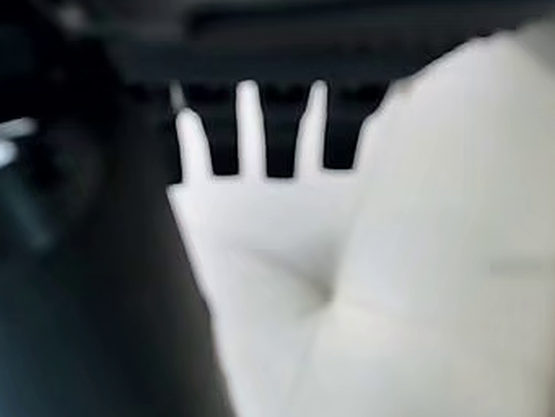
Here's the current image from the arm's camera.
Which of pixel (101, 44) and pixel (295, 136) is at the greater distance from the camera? pixel (295, 136)
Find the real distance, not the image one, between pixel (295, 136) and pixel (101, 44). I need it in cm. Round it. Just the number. 7
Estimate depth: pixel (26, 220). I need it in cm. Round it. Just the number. 6
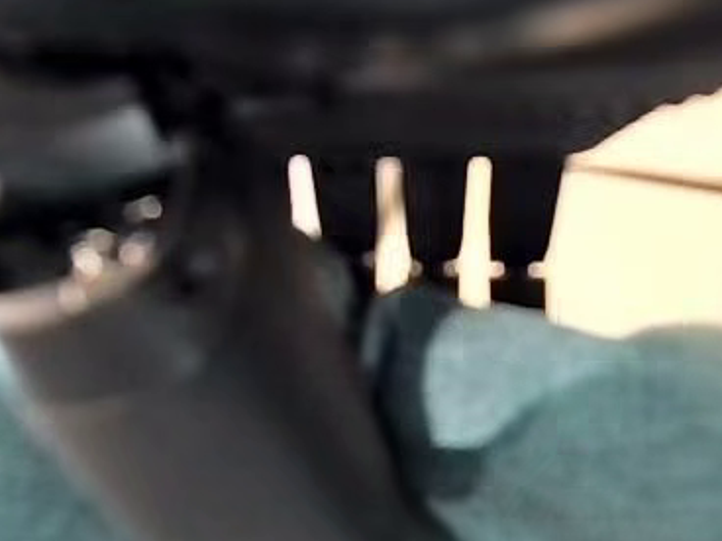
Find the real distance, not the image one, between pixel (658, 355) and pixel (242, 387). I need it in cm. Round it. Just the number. 7
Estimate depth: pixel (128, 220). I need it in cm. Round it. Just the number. 7
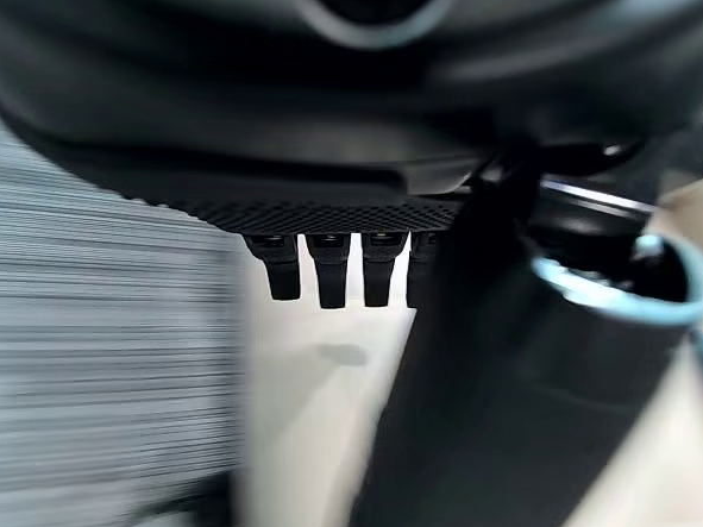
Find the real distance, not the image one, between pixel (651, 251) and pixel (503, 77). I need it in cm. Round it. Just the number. 4
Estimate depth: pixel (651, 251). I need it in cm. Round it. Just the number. 7
